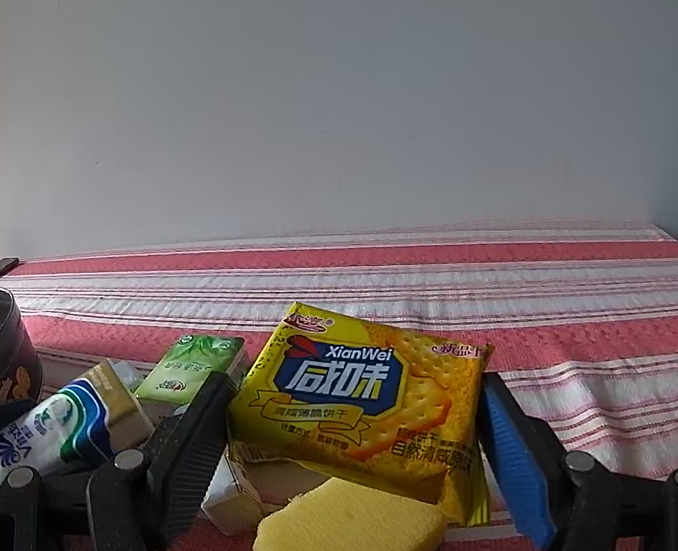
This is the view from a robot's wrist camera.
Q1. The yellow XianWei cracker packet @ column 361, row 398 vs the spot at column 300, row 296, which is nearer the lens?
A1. yellow XianWei cracker packet @ column 361, row 398

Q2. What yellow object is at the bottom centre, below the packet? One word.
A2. Sponge

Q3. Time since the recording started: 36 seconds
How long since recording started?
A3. It has been 36 seconds since the recording started.

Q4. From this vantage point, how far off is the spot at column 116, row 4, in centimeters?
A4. 39.8

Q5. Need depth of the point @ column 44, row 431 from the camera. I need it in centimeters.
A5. 15.4

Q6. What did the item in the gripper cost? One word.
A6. Unknown

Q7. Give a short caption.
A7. A robotic gripper holds a yellow packet of crackers above a striped cloth with other small items.

